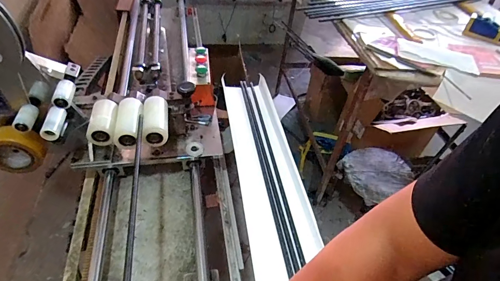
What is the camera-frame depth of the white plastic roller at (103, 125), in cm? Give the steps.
Edges: (106, 98), (98, 145)
Real size across the line of sight ≈ 11.3 cm
Apparent size = √((106 - 98)² + (145 - 98)²) = 48 px
Focal length ≈ 320 px
Distance = focal length × real size / apparent size = 320 × 11.3 / 48 = 75.3 cm
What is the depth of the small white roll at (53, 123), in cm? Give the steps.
Edges: (61, 108), (48, 141)
Real size across the line of sight ≈ 7.6 cm
Apparent size = √((61 - 48)² + (141 - 108)²) = 35 px
Distance = focal length × real size / apparent size = 320 × 7.6 / 35 = 69.5 cm
